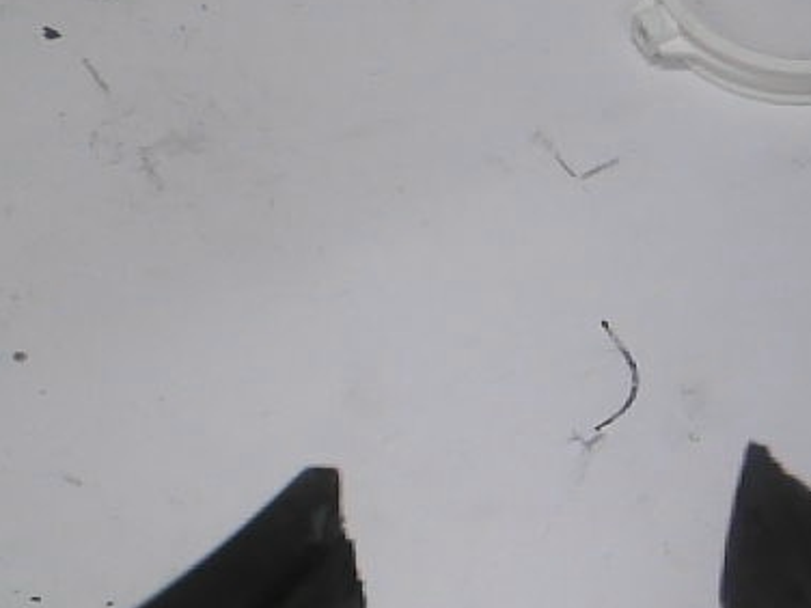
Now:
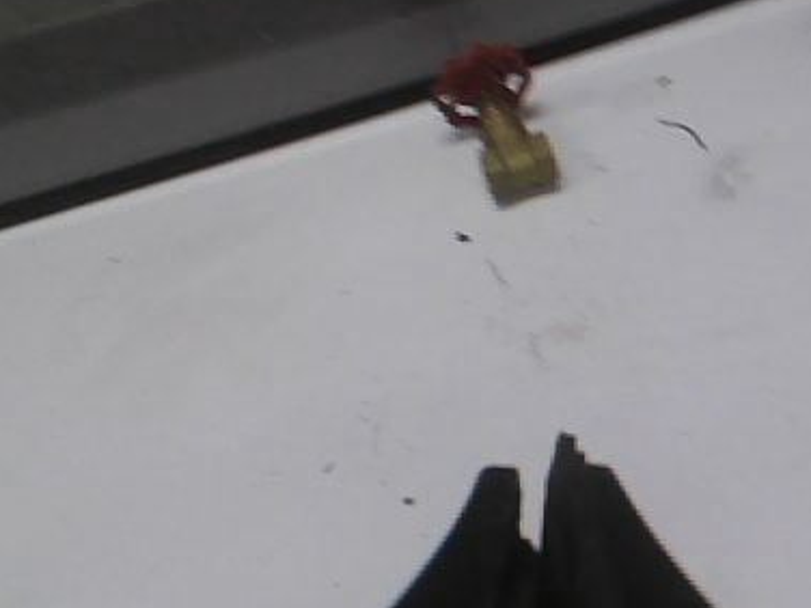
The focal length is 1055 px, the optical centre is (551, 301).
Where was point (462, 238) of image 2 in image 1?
[50, 34]
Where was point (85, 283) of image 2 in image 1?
out of view
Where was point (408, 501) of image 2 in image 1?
[20, 356]
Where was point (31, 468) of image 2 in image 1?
out of view
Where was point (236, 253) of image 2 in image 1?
out of view
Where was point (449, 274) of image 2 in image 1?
[40, 81]
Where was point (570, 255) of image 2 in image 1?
[181, 49]
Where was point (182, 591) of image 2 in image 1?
out of view
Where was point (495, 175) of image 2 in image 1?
out of view
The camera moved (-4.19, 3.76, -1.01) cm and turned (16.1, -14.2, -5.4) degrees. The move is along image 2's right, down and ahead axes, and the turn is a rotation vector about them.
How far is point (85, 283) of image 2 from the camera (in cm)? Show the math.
Same point in image 1: out of view, so can't triangulate
Depth ≈ 50.7 cm
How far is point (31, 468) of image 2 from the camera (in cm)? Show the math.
Same point in image 1: out of view, so can't triangulate
Depth ≈ 43.2 cm
